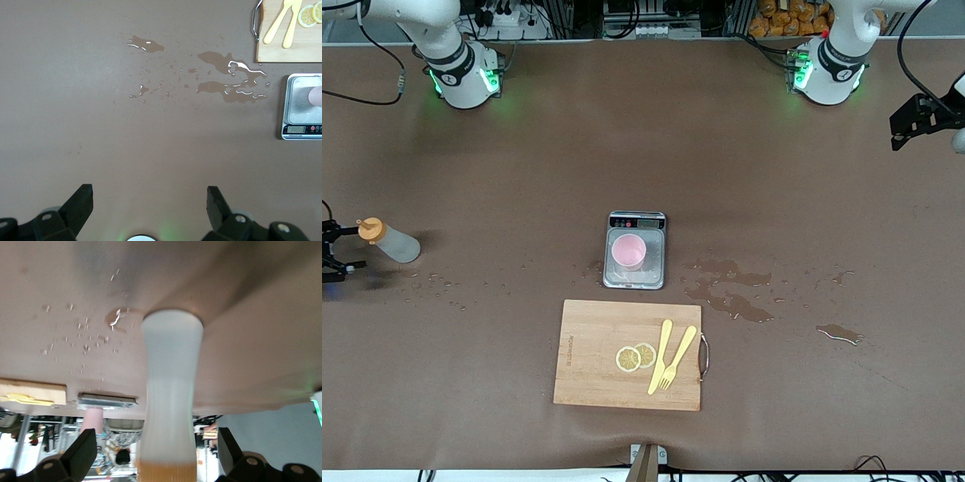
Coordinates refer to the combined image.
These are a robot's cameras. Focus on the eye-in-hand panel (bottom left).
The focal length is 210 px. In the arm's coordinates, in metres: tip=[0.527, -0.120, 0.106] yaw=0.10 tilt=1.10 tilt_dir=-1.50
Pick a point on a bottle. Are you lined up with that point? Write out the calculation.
Bottle: pixel (168, 401)
Where the gripper would land, going straight down: (165, 306)
Error right in the image: about 0.008 m
Error up in the image: about -0.013 m
Image right, in the arm's axes = (cos(yaw), sin(yaw)) = (cos(0.10), sin(0.10)) = (0.995, 0.100)
Image up, in the arm's axes = (-sin(yaw), cos(yaw)) = (-0.100, 0.995)
Move = error right * image right + error up * image up = 0.008 * (0.995, 0.100) + (-0.013) * (-0.100, 0.995) = (0.009, -0.012) m
Goal = tip + move = (0.527, -0.120) + (0.009, -0.012) = (0.536, -0.132) m
Distance to move = sqrt(0.009^2 + (-0.012)^2) = 0.015 m
Lined up (within 0.02 m)? 0.015 < 0.02, so yes
